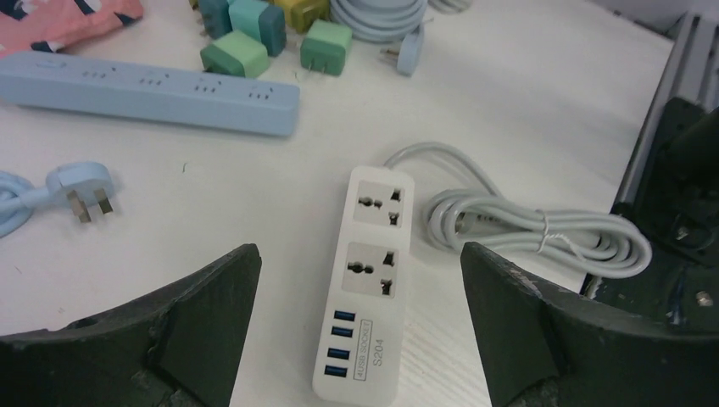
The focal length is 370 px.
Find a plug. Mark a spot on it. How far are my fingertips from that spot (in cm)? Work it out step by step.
Where the fingertips would meet: pixel (360, 250), depth ≈ 14.9 cm
Plug: pixel (326, 46), depth ≈ 33.9 cm
Forward = object depth - fingertip depth = 33.9 - 14.9 = 19.0 cm
Right of the fingertips ≈ -3.4 cm
Down from the fingertips ≈ -16.6 cm
Straight-line distance = √(forward² + right² + down²) = √(19.0² + (-3.4)² + (-16.6)²) = 25.5 cm
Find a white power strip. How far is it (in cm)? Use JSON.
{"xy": [355, 377], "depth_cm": 20.4}
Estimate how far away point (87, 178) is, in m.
0.242
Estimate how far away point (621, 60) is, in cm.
42.9
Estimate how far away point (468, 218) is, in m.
0.275
